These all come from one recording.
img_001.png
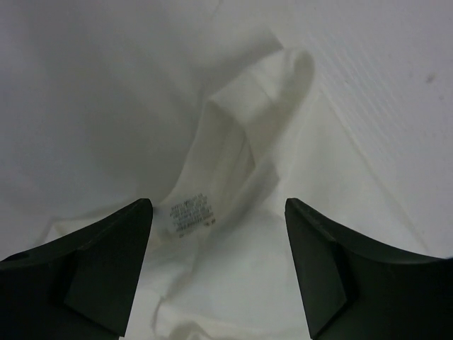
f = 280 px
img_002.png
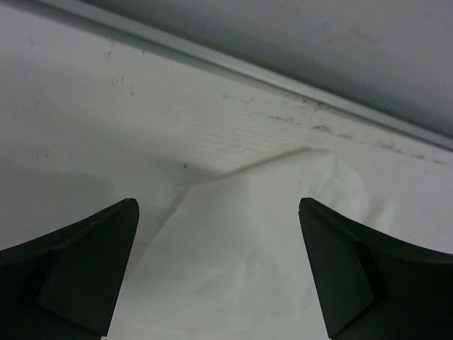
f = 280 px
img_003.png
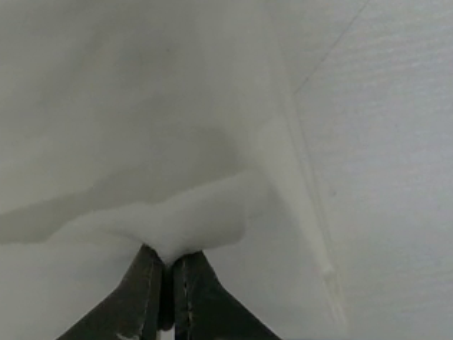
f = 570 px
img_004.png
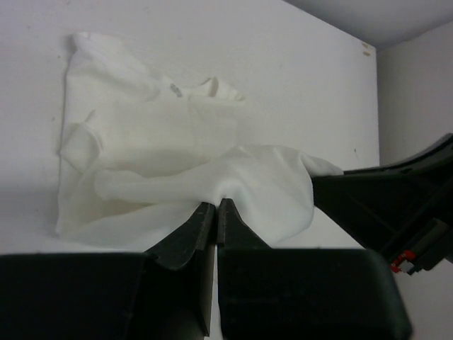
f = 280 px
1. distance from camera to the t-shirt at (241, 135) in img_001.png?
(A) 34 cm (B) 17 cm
(B)
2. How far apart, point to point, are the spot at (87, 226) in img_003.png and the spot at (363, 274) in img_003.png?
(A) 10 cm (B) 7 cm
(A)
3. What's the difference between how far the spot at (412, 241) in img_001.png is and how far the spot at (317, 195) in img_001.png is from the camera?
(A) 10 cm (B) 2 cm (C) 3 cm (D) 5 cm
(C)
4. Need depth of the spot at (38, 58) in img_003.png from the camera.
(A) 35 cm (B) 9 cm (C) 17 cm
(C)
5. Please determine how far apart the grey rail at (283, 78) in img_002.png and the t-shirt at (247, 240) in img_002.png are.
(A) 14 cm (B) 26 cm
(A)
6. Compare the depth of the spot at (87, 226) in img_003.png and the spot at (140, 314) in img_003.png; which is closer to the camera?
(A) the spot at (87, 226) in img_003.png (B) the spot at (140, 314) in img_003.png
(B)
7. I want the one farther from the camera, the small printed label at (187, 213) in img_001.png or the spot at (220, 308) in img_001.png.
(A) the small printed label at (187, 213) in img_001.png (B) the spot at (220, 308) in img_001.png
(B)
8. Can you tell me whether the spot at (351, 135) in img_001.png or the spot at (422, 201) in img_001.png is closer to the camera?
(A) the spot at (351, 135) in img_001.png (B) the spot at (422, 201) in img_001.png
(A)
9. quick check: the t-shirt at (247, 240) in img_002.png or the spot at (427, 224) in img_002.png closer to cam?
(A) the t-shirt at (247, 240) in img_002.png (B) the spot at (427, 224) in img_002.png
(A)
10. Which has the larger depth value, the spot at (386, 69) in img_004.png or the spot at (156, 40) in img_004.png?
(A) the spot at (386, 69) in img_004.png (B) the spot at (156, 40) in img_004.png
(A)
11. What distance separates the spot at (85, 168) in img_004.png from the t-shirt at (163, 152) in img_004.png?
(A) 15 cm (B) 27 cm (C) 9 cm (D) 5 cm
(C)
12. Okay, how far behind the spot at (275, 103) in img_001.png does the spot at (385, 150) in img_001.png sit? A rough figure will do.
3 cm.
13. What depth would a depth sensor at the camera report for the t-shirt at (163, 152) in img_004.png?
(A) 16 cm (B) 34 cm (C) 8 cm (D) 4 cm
(B)
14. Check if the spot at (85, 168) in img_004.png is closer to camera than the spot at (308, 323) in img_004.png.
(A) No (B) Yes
(A)
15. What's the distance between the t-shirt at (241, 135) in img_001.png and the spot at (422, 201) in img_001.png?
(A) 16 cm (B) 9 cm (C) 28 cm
(A)
